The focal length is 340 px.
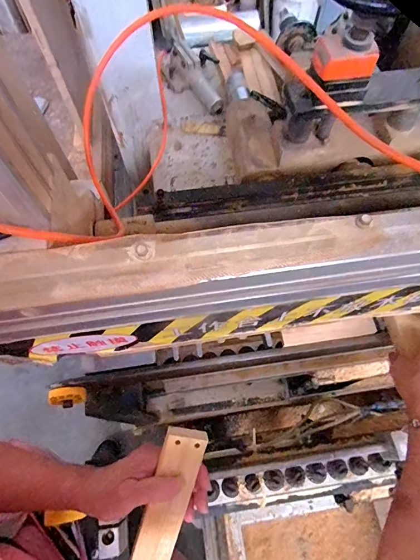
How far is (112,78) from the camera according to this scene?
67.1cm

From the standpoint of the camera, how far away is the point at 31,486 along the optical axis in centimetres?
35.6

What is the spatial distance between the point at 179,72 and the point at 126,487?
0.836 metres

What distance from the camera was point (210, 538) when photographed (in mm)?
928

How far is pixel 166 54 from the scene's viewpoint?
2.733ft

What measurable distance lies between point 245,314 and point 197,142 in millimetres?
562

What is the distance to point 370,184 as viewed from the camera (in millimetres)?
523

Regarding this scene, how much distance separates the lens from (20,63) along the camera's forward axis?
1262 millimetres

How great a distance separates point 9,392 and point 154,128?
122.5 cm

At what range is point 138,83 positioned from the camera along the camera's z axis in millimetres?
694

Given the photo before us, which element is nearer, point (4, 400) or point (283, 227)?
point (283, 227)

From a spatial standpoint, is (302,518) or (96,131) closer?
(96,131)

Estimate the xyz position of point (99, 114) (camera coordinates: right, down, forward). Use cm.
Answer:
(-29.5, -44.3, 91.9)

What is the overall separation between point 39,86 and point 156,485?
129.1 centimetres

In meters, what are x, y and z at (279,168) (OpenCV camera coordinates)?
(0.109, -0.174, 0.535)

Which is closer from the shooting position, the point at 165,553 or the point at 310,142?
the point at 165,553

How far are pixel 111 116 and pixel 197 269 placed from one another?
0.689 meters

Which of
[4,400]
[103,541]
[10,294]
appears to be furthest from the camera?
[4,400]

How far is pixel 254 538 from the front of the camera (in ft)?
3.648

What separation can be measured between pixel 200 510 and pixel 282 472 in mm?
183

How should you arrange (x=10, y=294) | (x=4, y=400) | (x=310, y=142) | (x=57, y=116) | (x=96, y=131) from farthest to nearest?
1. (x=4, y=400)
2. (x=57, y=116)
3. (x=96, y=131)
4. (x=310, y=142)
5. (x=10, y=294)

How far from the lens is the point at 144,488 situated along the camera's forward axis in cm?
34.6

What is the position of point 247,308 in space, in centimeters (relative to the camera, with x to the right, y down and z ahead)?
(3.5, 2.7, 32.1)
